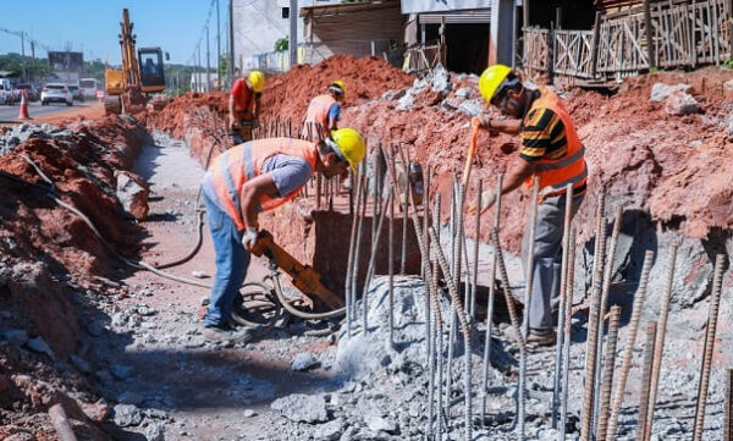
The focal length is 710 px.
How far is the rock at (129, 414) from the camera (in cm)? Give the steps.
Edges: (113, 417), (143, 417)
Physical span ~ 14.8 cm
Span in the image = 143 - 113 = 30 px
Distance = focal length * physical span / span in the image = 710 * 14.8 / 30 = 350.3 cm
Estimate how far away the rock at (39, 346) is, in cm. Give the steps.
Edges: (26, 343), (56, 355)
Physical span ~ 16.3 cm
Span in the image = sqrt((56 - 26)**2 + (355 - 343)**2) = 32 px
Distance = focal length * physical span / span in the image = 710 * 16.3 / 32 = 361.7 cm
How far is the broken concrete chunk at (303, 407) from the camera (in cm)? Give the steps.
Edges: (271, 408), (327, 408)
Physical span ~ 28.3 cm
Span in the image = 327 - 271 = 56 px
Distance = focal length * physical span / span in the image = 710 * 28.3 / 56 = 358.8 cm
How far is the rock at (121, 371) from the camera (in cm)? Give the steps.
Edges: (111, 371), (132, 371)
Physical span ~ 12.2 cm
Span in the image = 132 - 111 = 21 px
Distance = focal length * physical span / span in the image = 710 * 12.2 / 21 = 412.5 cm
